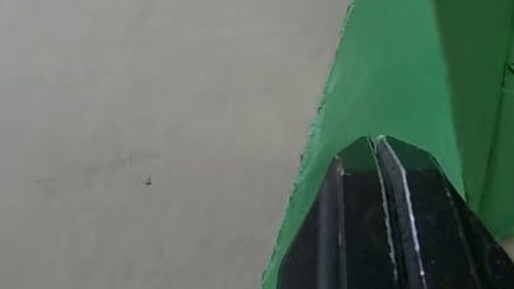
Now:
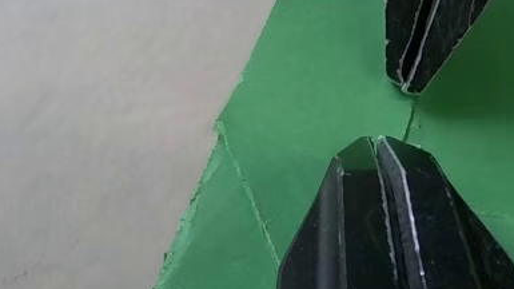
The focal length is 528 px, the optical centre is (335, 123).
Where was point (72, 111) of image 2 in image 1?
[175, 24]
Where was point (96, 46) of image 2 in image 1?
out of view
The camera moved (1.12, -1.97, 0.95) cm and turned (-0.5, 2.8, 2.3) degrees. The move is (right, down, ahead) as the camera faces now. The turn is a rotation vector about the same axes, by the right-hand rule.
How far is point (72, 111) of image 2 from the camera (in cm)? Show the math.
Match in image 1: (175, 24)
Lens distortion: small
Corrected for the turn = (175, 24) rotated by (0.5, -2.8, -2.3) degrees = (142, 25)
Shift in y = 25 - 111 = -86 px
Pixels from centre = 25 - 123 = -98 px
Depth = (focal length * move down - pixels from centre * move ahead) / shift = (528 * (-1.97) - (-98) * 0.95) / (-86) = (-1040.16 - (-93.1)) / (-86) = -947.06 / (-86) = 11.0 cm
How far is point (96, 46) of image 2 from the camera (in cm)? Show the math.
Match in image 1: out of view, so can't triangulate
Estimated depth: about 11.6 cm
